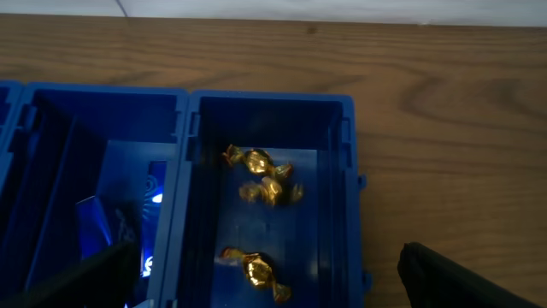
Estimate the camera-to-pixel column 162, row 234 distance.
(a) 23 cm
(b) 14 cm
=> (b) 14 cm
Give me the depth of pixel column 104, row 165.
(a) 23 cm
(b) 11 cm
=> (a) 23 cm
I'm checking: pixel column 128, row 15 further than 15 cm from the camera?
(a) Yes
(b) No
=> (a) Yes
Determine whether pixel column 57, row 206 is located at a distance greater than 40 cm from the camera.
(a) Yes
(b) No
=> (b) No
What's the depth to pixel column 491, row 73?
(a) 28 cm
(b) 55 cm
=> (a) 28 cm
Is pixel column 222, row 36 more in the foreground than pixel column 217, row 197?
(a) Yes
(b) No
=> (b) No
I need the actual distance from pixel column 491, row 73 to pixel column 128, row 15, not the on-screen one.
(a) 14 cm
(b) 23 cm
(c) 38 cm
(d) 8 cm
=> (c) 38 cm
